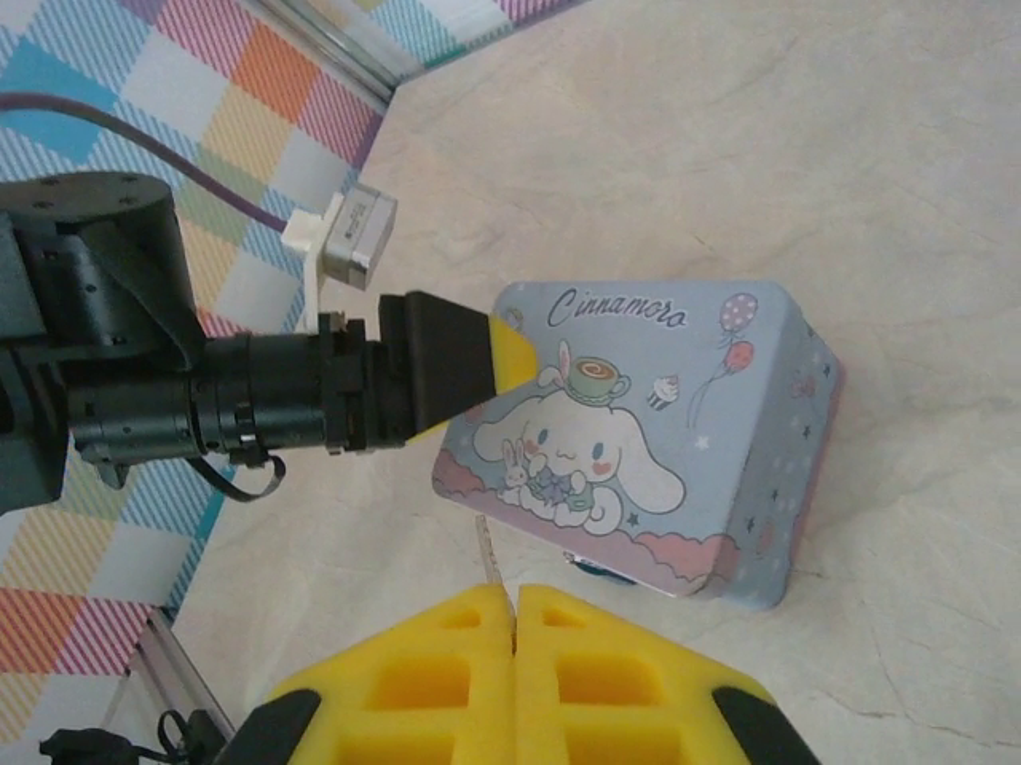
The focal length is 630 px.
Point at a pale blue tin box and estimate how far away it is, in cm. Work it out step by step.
Location: (658, 453)
Edge pixels: (599, 567), (681, 282)
Apparent size = √((681 − 599)² + (567 − 282)²) = 297 px
Actual size ≈ 12.8 cm
Distance = focal length × actual size ÷ apparent size = 630 × 12.8 ÷ 297 = 27.2 cm
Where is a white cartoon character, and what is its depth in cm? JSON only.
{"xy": [579, 442], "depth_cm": 28.7}
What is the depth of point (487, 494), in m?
0.316
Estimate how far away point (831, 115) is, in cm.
34.4
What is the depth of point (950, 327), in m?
0.267
